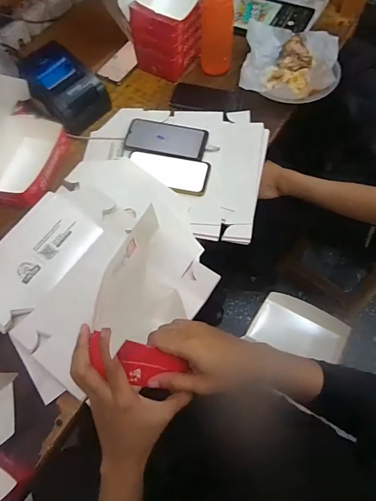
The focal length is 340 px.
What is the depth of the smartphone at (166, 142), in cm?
73.1
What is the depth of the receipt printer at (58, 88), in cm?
77.6
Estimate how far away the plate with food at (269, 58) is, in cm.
78.4
